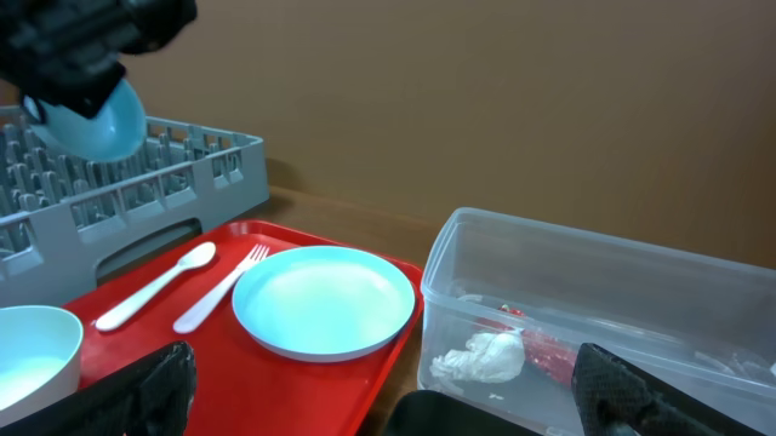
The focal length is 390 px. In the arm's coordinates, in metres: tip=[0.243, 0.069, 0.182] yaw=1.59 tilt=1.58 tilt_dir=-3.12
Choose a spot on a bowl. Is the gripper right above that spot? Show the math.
Bowl: at (41, 331)
Going straight down, the gripper lands: below the picture
Gap right in the picture ≈ -0.254 m
Gap up in the picture ≈ 0.165 m
Picture right, in the arm's axes = (cos(yaw), sin(yaw)) = (cos(1.59), sin(1.59)) = (-0.019, 1.000)
Picture up, in the arm's axes = (-sin(yaw), cos(yaw)) = (-1.000, -0.019)
Move = gap right × picture right + gap up × picture up = -0.254 × (-0.019, 1.000) + 0.165 × (-1.000, -0.019) = (-0.160, -0.257) m
New position = tip + move = (0.243, 0.069) + (-0.160, -0.257) = (0.083, -0.188) m
Length of the move = √((-0.160)² + (-0.257)²) = 0.303 m
Lined up (within 0.02 m)? 0.303 ≥ 0.02, so no
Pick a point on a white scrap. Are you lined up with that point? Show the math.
White scrap: at (489, 363)
Going straight down, the gripper lands: below the picture
Gap right in the picture ≈ 0.087 m
Gap up in the picture ≈ 0.142 m
Picture right, in the arm's axes = (cos(yaw), sin(yaw)) = (cos(1.59), sin(1.59)) = (-0.019, 1.000)
Picture up, in the arm's axes = (-sin(yaw), cos(yaw)) = (-1.000, -0.019)
Move = gap right × picture right + gap up × picture up = 0.087 × (-0.019, 1.000) + 0.142 × (-1.000, -0.019) = (-0.144, 0.084) m
New position = tip + move = (0.243, 0.069) + (-0.144, 0.084) = (0.099, 0.153) m
Length of the move = √((-0.144)² + 0.084²) = 0.167 m
Lined up (within 0.02 m)? 0.167 ≥ 0.02, so no
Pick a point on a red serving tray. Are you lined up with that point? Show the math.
Red serving tray: at (268, 394)
Going straight down, the gripper lands: below the picture
Gap right in the picture ≈ -0.075 m
Gap up in the picture ≈ 0.151 m
Picture right, in the arm's axes = (cos(yaw), sin(yaw)) = (cos(1.59), sin(1.59)) = (-0.019, 1.000)
Picture up, in the arm's axes = (-sin(yaw), cos(yaw)) = (-1.000, -0.019)
Move = gap right × picture right + gap up × picture up = -0.075 × (-0.019, 1.000) + 0.151 × (-1.000, -0.019) = (-0.150, -0.078) m
New position = tip + move = (0.243, 0.069) + (-0.150, -0.078) = (0.093, -0.009) m
Length of the move = √((-0.150)² + (-0.078)²) = 0.169 m
Lined up (within 0.02 m)? 0.169 ≥ 0.02, so no
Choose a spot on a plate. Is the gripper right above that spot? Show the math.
Plate: at (321, 298)
Going straight down, the gripper lands: below the picture
Gap right in the picture ≈ -0.052 m
Gap up in the picture ≈ 0.276 m
Picture right, in the arm's axes = (cos(yaw), sin(yaw)) = (cos(1.59), sin(1.59)) = (-0.019, 1.000)
Picture up, in the arm's axes = (-sin(yaw), cos(yaw)) = (-1.000, -0.019)
Move = gap right × picture right + gap up × picture up = -0.052 × (-0.019, 1.000) + 0.276 × (-1.000, -0.019) = (-0.275, -0.057) m
New position = tip + move = (0.243, 0.069) + (-0.275, -0.057) = (-0.032, 0.012) m
Length of the move = √((-0.275)² + (-0.057)²) = 0.281 m
Lined up (within 0.02 m)? 0.281 ≥ 0.02, so no
